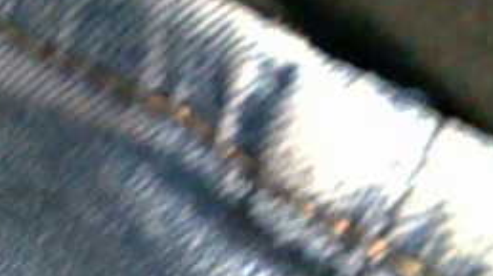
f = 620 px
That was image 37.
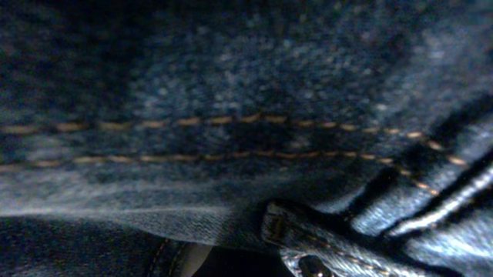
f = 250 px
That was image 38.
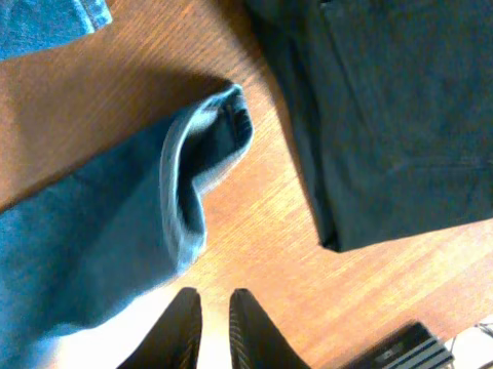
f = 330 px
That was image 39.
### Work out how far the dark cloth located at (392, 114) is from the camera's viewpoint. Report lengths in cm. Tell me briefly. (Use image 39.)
Around 19.9 cm.

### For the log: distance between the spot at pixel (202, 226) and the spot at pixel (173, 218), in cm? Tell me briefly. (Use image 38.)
~1.0 cm

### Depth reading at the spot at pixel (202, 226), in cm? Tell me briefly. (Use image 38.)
Maybe 8.1 cm.

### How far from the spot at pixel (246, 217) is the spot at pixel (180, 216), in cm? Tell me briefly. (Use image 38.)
Roughly 2.1 cm.

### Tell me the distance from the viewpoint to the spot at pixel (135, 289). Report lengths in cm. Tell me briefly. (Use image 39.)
Maybe 24.4 cm.

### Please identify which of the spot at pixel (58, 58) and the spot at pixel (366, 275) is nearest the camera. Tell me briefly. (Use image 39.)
The spot at pixel (58, 58), it seems.

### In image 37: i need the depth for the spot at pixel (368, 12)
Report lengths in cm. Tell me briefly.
About 7.7 cm from the camera.

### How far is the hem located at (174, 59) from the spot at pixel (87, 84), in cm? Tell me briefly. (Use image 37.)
1.2 cm or so.

